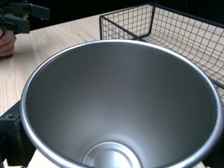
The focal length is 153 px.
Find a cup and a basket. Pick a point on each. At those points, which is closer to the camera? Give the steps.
Cup: at (122, 115), depth ≈ 11.2 cm
Basket: at (191, 45), depth ≈ 34.3 cm
Comparison: 11.2 < 34.3
Closer to the camera: cup
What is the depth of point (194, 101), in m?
0.072
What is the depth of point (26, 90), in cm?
7.1
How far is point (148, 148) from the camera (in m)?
0.100
